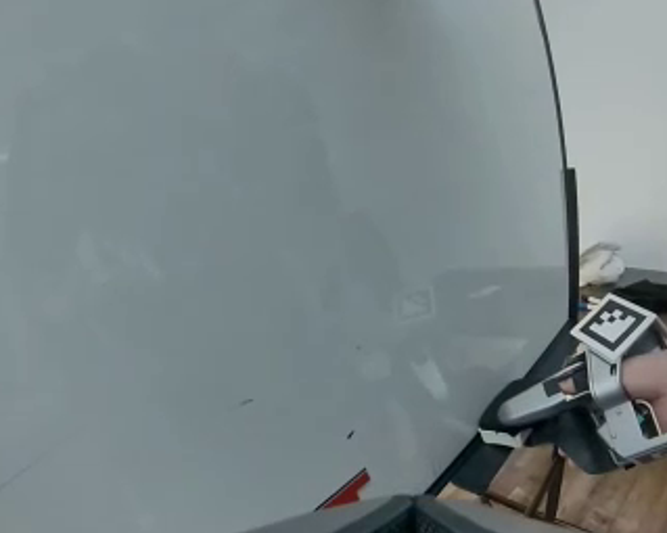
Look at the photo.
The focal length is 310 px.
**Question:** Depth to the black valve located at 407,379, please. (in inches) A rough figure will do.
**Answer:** The camera can't see the black valve from here.

